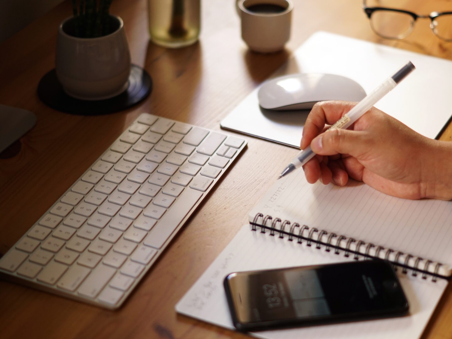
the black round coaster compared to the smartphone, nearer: the smartphone
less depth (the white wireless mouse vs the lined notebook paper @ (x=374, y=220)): the lined notebook paper
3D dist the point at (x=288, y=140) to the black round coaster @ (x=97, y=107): 0.198 m
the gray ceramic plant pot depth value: 0.741 m
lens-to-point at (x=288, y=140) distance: 0.738 m
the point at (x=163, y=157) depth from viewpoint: 0.704 m
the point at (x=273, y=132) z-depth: 0.749 m
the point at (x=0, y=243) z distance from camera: 0.626 m
